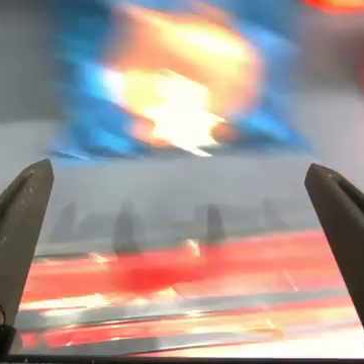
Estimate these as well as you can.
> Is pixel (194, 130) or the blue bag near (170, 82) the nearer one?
the blue bag near (170, 82)
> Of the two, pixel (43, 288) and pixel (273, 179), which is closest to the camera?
Pretty sure it's pixel (43, 288).
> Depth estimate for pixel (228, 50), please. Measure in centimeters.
Around 22.4 cm.
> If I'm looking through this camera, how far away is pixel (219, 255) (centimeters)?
Depth: 24.0 cm.
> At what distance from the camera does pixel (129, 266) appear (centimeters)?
23.3 cm, roughly.
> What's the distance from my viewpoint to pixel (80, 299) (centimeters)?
It's about 23.3 cm away.
